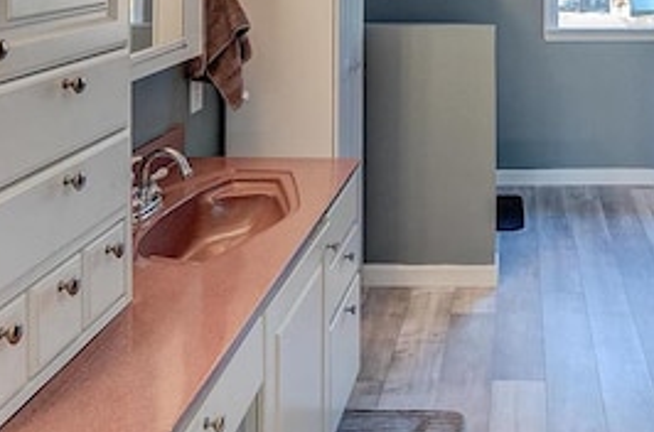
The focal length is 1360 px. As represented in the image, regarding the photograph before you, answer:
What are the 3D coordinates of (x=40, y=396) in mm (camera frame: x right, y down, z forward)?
(-370, 236, 1832)

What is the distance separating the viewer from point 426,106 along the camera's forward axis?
5406mm

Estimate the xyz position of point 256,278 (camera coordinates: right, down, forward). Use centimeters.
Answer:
(-12, 11, 247)

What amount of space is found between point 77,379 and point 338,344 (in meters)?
1.45

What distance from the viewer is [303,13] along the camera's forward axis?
448 cm

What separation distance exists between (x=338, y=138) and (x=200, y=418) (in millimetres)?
2705

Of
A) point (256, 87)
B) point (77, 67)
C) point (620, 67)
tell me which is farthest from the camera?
point (620, 67)

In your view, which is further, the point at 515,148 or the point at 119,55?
the point at 515,148

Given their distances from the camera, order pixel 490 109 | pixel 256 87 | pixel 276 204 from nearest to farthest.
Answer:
pixel 276 204
pixel 256 87
pixel 490 109

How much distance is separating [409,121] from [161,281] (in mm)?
3061

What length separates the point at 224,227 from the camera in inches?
134

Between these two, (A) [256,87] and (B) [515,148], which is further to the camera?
(B) [515,148]

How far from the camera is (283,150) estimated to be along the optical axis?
14.9 ft

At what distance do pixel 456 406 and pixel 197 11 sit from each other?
135cm

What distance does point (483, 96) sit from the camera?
5372mm

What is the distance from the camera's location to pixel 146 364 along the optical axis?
198 cm

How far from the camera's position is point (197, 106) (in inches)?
164

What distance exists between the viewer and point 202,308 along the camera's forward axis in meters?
2.28

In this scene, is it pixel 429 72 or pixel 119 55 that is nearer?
pixel 119 55

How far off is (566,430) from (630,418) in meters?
0.21

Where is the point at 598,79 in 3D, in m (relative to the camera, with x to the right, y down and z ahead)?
(1.54, -0.78, 7.62)

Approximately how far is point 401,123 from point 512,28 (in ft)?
7.91

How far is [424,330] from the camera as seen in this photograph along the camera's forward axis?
15.7 ft
